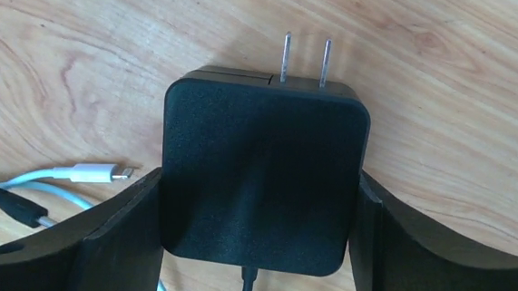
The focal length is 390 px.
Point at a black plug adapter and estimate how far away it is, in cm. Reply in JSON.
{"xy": [266, 132], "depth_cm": 11.9}
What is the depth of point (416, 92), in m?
0.149
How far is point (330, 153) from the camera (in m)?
0.120
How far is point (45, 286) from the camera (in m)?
0.064
